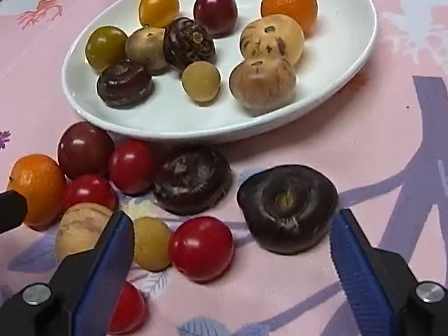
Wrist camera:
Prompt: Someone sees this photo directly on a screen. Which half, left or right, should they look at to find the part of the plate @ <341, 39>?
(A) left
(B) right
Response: (B)

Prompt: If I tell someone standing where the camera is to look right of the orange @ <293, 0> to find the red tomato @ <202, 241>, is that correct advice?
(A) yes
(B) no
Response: (B)

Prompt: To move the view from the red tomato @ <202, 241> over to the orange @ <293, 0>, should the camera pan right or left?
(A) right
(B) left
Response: (A)

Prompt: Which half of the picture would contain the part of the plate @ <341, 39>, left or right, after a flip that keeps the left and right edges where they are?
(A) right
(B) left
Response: (A)

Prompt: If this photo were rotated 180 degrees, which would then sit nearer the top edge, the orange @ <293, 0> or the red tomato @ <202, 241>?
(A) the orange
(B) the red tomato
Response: (B)

